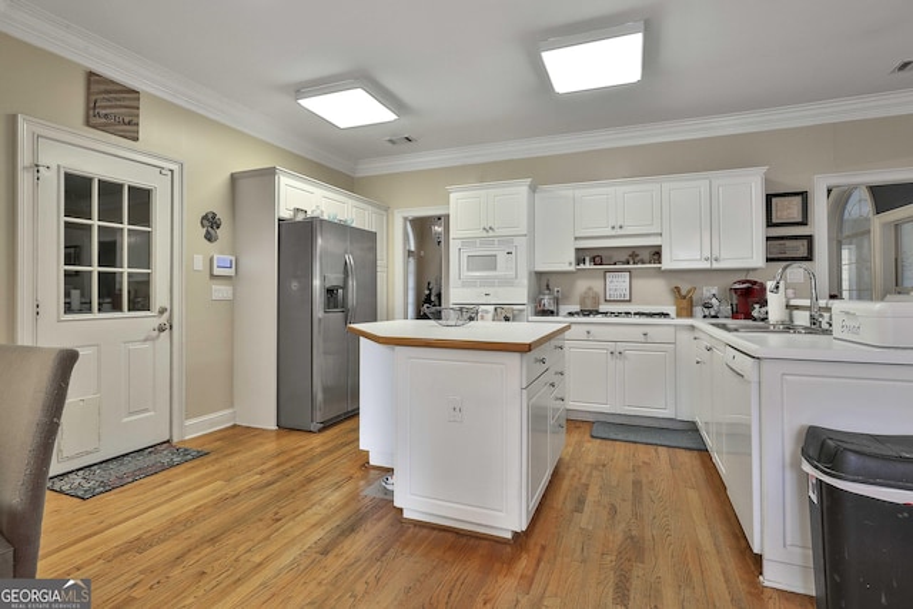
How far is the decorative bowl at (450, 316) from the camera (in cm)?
303.2
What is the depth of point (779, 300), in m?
2.916
